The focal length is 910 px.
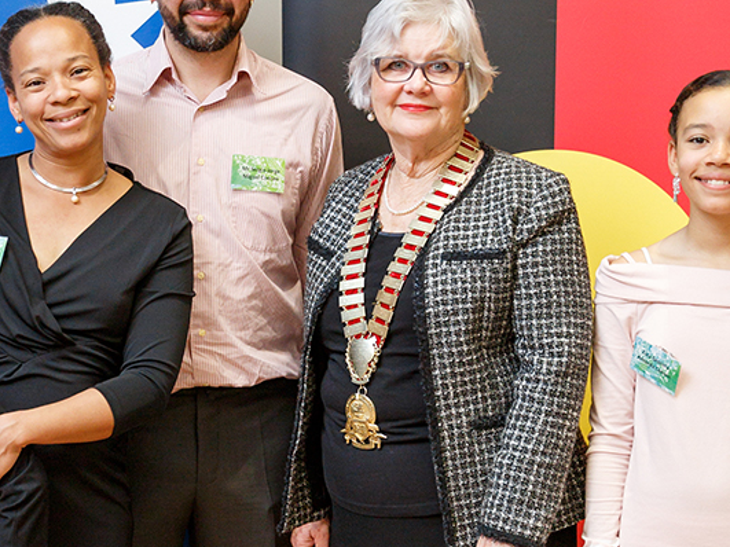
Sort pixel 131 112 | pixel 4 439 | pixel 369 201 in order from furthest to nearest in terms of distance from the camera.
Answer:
pixel 131 112 → pixel 369 201 → pixel 4 439

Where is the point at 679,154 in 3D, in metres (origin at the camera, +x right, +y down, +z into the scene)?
(0.59, -0.22, 1.75)

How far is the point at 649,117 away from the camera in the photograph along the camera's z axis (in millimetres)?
2502

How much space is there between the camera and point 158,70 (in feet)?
7.43

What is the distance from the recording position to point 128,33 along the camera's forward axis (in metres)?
2.55

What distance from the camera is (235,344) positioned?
2.24 m

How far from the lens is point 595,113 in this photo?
2.53m

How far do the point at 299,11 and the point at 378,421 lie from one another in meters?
1.30

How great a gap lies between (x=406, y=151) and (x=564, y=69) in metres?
0.82

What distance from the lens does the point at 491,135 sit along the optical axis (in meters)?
2.59

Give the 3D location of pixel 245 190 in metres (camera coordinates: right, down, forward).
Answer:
(-0.30, -0.21, 2.26)

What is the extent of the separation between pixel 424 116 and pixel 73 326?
0.82 m

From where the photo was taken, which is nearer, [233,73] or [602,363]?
[602,363]

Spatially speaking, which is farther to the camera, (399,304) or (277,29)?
(277,29)

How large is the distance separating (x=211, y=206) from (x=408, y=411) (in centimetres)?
80

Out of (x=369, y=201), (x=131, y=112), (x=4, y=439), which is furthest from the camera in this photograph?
(x=131, y=112)

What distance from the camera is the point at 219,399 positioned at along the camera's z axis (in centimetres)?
224

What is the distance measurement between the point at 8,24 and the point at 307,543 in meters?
1.30

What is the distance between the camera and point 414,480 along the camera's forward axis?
1.77 m

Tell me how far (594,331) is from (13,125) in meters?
1.71

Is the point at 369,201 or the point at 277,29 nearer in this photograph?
the point at 369,201

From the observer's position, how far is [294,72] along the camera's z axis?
254 cm

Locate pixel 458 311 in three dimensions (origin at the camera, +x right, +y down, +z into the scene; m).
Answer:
(0.18, 0.07, 1.74)
